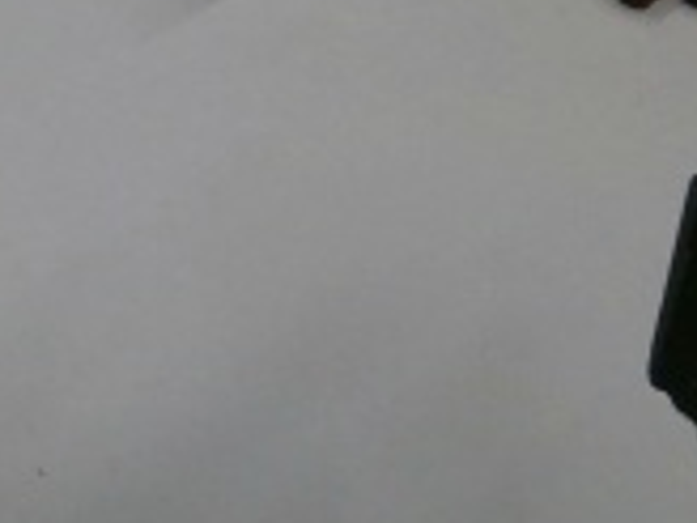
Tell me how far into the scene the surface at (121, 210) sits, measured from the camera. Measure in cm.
19
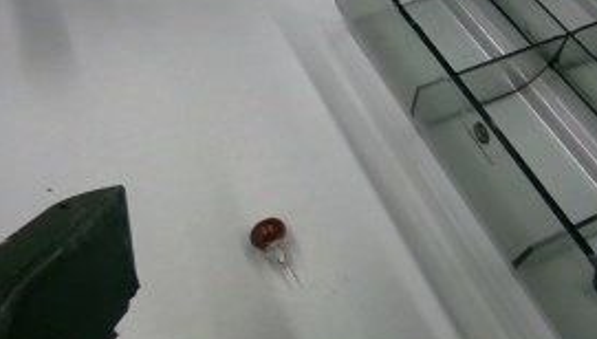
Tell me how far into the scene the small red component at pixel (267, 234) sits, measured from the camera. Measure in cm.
15
